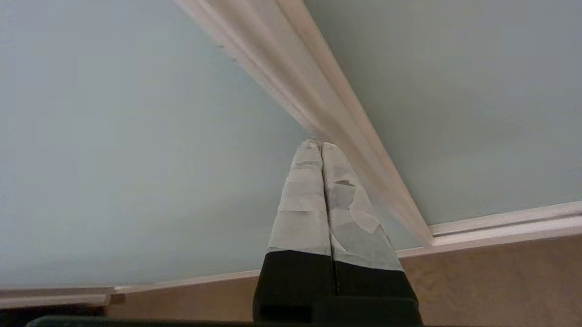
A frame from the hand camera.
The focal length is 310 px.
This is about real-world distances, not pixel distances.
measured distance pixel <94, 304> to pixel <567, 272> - 1.402 metres
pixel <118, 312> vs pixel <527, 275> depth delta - 0.436 metres
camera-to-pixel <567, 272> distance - 0.640 metres
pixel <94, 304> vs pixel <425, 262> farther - Pixel <94, 304>
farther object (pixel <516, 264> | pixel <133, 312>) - Pixel <133, 312>
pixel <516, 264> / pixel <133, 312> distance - 1.195 metres
